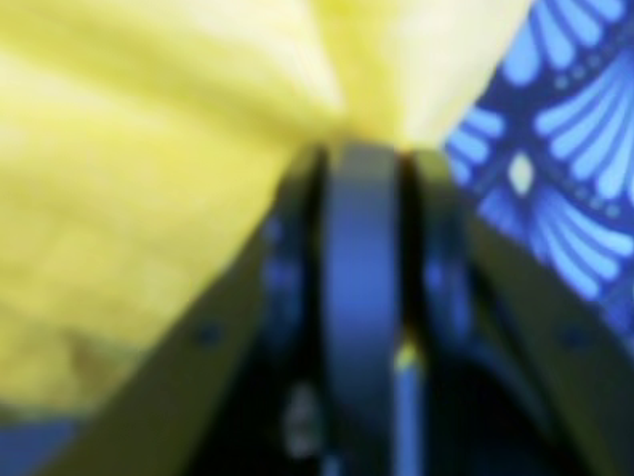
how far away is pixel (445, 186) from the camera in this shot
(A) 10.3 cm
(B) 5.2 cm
(A) 10.3 cm
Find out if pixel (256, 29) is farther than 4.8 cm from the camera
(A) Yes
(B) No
(A) Yes
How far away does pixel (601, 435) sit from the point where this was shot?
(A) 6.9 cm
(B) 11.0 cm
(A) 6.9 cm
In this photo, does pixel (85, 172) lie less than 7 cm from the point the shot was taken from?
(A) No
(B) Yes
(A) No
